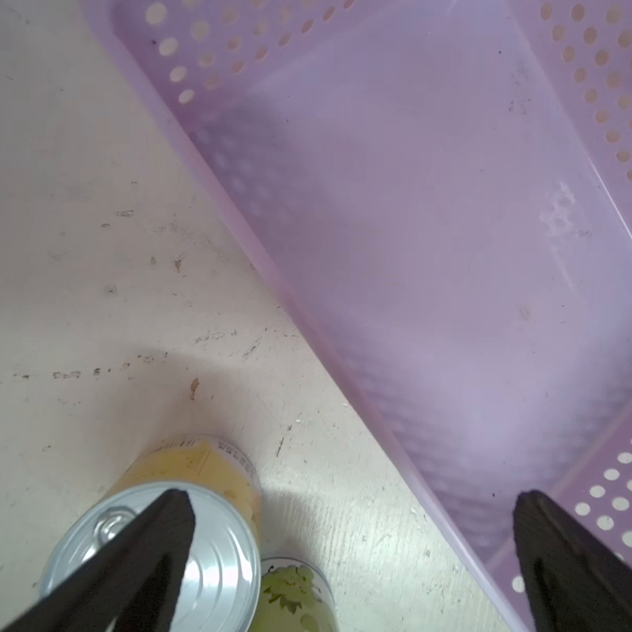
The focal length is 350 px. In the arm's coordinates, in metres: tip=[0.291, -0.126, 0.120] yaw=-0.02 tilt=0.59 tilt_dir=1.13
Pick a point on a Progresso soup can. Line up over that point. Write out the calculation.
Progresso soup can: pixel (200, 466)
Spot straight below the gripper: (301, 416)
Offset right in the picture ≈ -0.048 m
Offset up in the picture ≈ -0.008 m
Picture right, in the arm's axes = (cos(yaw), sin(yaw)) = (cos(-0.02), sin(-0.02)) = (1.000, -0.020)
Picture up, in the arm's axes = (-sin(yaw), cos(yaw)) = (0.020, 1.000)
Move = offset right * picture right + offset up * picture up = -0.048 * (1.000, -0.020) + (-0.008) * (0.020, 1.000) = (-0.048, -0.007) m
Target = tip + move = (0.291, -0.126) + (-0.048, -0.007) = (0.243, -0.133) m
Distance to move = sqrt((-0.048)^2 + (-0.007)^2) = 0.049 m
Lined up before the move (within 0.02 m)? 0.049 >= 0.02, so no
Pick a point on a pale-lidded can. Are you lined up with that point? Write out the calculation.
Pale-lidded can: pixel (295, 606)
Spot straight below the gripper: (301, 416)
Offset right in the picture ≈ -0.007 m
Offset up in the picture ≈ -0.074 m
Picture right, in the arm's axes = (cos(yaw), sin(yaw)) = (cos(-0.02), sin(-0.02)) = (1.000, -0.020)
Picture up, in the arm's axes = (-sin(yaw), cos(yaw)) = (0.020, 1.000)
Move = offset right * picture right + offset up * picture up = -0.007 * (1.000, -0.020) + (-0.074) * (0.020, 1.000) = (-0.008, -0.074) m
Target = tip + move = (0.291, -0.126) + (-0.008, -0.074) = (0.283, -0.200) m
Distance to move = sqrt((-0.008)^2 + (-0.074)^2) = 0.074 m
Lined up (within 0.02 m)? 0.074 >= 0.02, so no
